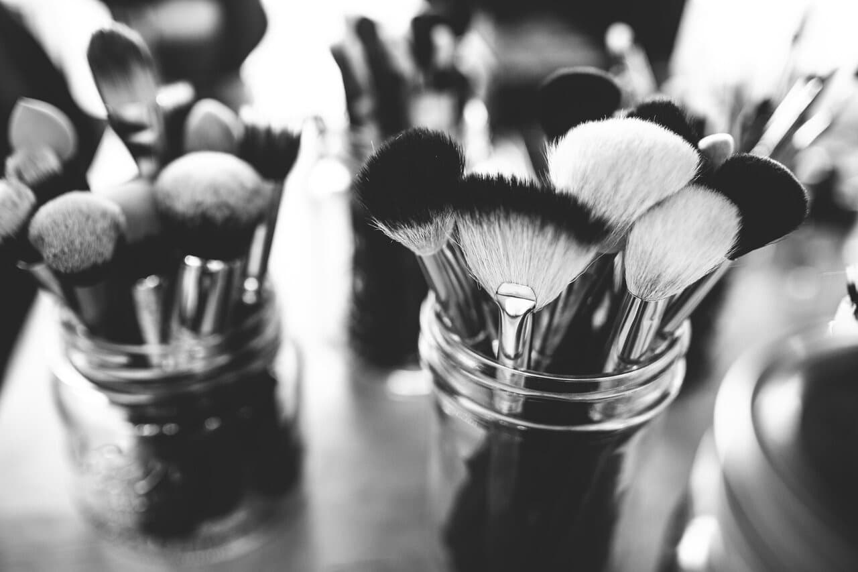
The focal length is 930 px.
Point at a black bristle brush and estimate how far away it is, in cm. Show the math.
Pixel: (423, 214)
Endpoints: (394, 137), (469, 343)
Apparent size = sqrt((469 - 394)^2 + (343 - 137)^2) = 219 px
Real size ≈ 6.1 cm
Distance from the camera = focal length * real size / apparent size = 930 * 6.1 / 219 = 25.9 cm
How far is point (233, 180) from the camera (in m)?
0.29
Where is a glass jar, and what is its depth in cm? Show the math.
Pixel: (182, 434)
Endpoints: (71, 450), (295, 419)
Apparent size = sqrt((295 - 71)^2 + (450 - 419)^2) = 226 px
Real size ≈ 8.2 cm
Distance from the camera = focal length * real size / apparent size = 930 * 8.2 / 226 = 33.7 cm
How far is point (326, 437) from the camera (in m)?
0.40
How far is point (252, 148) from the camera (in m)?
0.31
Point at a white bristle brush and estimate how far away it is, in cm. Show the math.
Pixel: (668, 263)
Endpoints: (605, 370), (713, 190)
Apparent size = sqrt((713 - 605)^2 + (370 - 190)^2) = 210 px
Real size ≈ 5.6 cm
Distance from the camera = focal length * real size / apparent size = 930 * 5.6 / 210 = 24.8 cm
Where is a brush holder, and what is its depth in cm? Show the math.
Pixel: (533, 454)
Endpoints: (432, 513), (682, 369)
Apparent size = sqrt((682 - 432)^2 + (513 - 369)^2) = 289 px
Real size ≈ 8.9 cm
Distance from the camera = focal length * real size / apparent size = 930 * 8.9 / 289 = 28.6 cm
